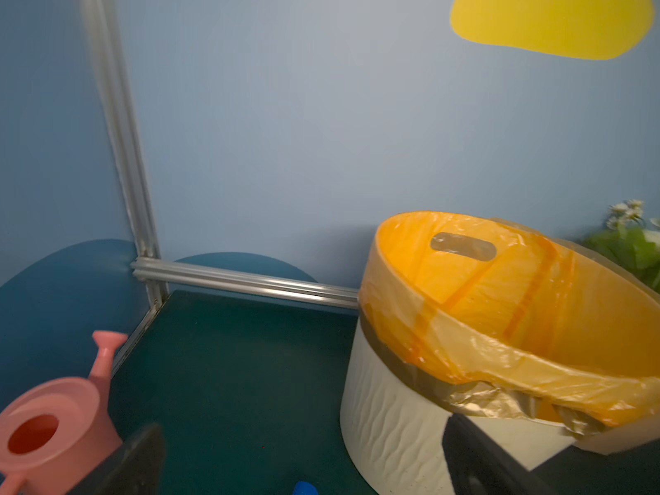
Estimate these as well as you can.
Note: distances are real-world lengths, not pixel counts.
The point at (125, 333) to the point at (362, 432), how far?
19.2 in

Between the point at (50, 341) and the point at (552, 215), how much farther out is the latter?
7.8 in

Is the distance from the camera to the point at (362, 432) smaller than the distance from the camera to the point at (439, 332)? True or false?
false

Find the distance between the point at (274, 463) and the camera.
14.1 in

If you stretched a string from the point at (552, 215) straight to the point at (616, 366), how long would it be?
12.9 in

From this vantage point, how far off is the point at (125, 333)?
19.9 in

What distance separates the point at (616, 366) from the camera?
11.0 in

How much distance lies between the point at (50, 341) and the point at (274, 463), point to point?
14.2 in

